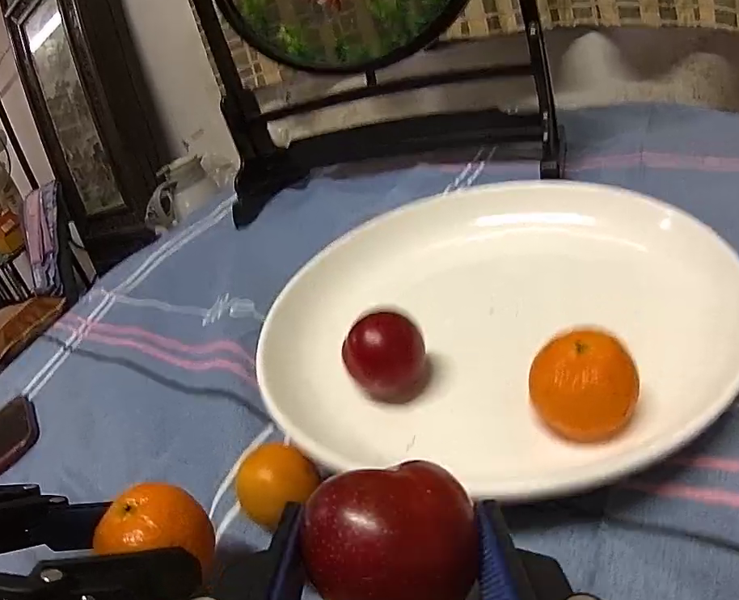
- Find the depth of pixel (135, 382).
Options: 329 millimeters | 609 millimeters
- 329 millimeters
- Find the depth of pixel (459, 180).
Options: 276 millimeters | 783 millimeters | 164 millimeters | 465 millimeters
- 465 millimeters
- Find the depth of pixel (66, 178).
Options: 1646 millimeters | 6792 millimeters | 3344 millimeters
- 1646 millimeters
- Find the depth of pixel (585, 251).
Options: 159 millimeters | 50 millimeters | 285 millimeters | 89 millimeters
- 285 millimeters
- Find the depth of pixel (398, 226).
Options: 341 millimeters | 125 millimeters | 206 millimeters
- 341 millimeters
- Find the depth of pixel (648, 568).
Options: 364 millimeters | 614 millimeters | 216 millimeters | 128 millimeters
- 128 millimeters
